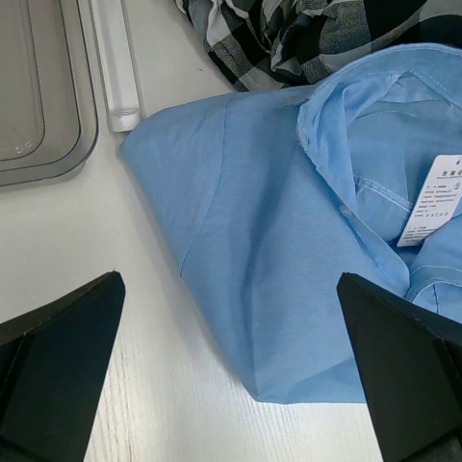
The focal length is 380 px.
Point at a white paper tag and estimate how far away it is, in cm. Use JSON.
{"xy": [450, 172], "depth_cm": 31.1}
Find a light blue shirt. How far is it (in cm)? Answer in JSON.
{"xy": [279, 192], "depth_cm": 27.9}
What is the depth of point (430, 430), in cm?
8.2
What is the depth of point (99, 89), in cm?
36.4
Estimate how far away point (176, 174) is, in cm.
31.4
